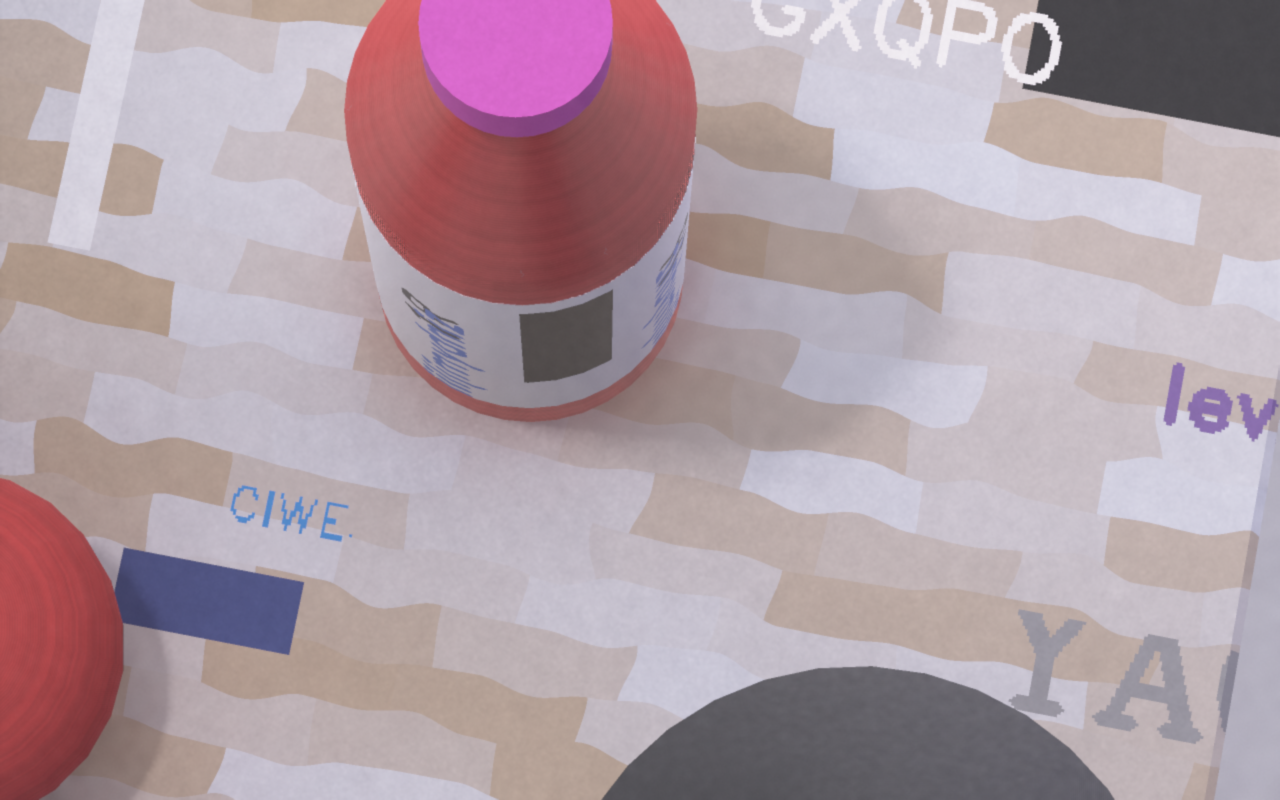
Operator: How far away from the viewer does the spot at pixel x=111, y=690 sit, in centimetres? Roughly is fine. Return JSON.
Robot: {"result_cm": 89}
Operator: How long would a straight line from the spot at pixel x=26, y=642 to the bottle at pixel x=524, y=193 be, in centimetres? Roughly is fine. Return JSON.
Robot: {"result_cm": 14}
Operator: Between the spot at pixel x=802, y=283 and the spot at pixel x=436, y=343, what's the distance, in centimetres? Roughly is fine. Return JSON.
Robot: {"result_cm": 9}
Operator: Which lies at the greater depth: the spot at pixel x=436, y=343 or the spot at pixel x=908, y=683? Return JSON.
Robot: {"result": "spot at pixel x=436, y=343"}
Operator: Length of the straight line joining the spot at pixel x=418, y=318 and the spot at pixel x=908, y=683, in centimetres? Roughly is fine. Return JSON.
Robot: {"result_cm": 21}
Operator: Does the bottle at pixel x=524, y=193 fall at a range of less than 200 centimeters from the camera? Return JSON.
Robot: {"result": true}
Operator: Estimate the distance from the camera to the spot at pixel x=802, y=283. (Unit: centimetres) Roughly is fine. Return JSON.
Robot: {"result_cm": 94}
